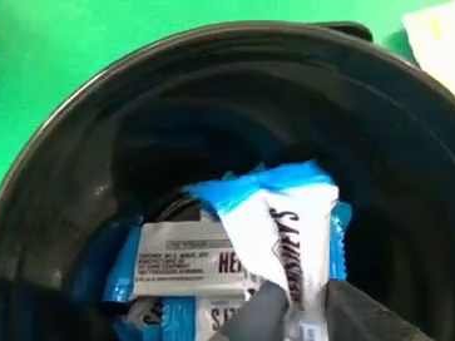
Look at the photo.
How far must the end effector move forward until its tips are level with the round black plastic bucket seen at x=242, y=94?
1.5 inches.

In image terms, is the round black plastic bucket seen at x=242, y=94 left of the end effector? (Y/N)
Y

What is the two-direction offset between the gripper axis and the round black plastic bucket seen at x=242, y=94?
0.8 inches left; 2.0 inches up.

